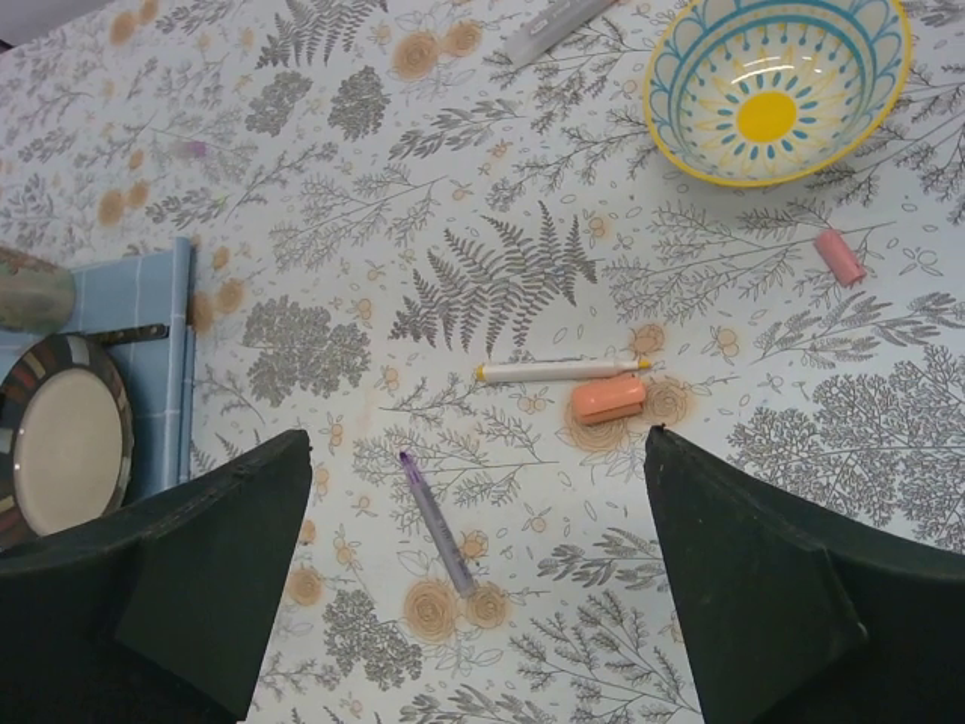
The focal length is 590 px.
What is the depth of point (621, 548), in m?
0.35
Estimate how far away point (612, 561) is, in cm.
35.2
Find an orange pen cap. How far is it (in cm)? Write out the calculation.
Pixel: (614, 398)
Edges: (571, 408), (645, 390)
Size in the image = sqrt((645 - 571)^2 + (408 - 390)^2) = 76 px
True size: about 4.4 cm
Distance from the camera = focal length * true size / size in the image = 590 * 4.4 / 76 = 34.2 cm
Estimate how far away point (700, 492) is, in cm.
11.1
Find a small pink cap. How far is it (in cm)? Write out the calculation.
Pixel: (836, 252)
Edges: (822, 232), (855, 281)
Size in the image = sqrt((855 - 822)^2 + (281 - 232)^2) = 59 px
True size: about 3.2 cm
Distance from the camera = focal length * true size / size in the image = 590 * 3.2 / 59 = 32.0 cm
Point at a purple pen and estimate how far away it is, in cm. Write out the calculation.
Pixel: (427, 504)
Edges: (402, 451), (469, 595)
Size in the image = sqrt((469 - 402)^2 + (595 - 451)^2) = 159 px
True size: about 10.5 cm
Distance from the camera = focal length * true size / size in the image = 590 * 10.5 / 159 = 39.0 cm
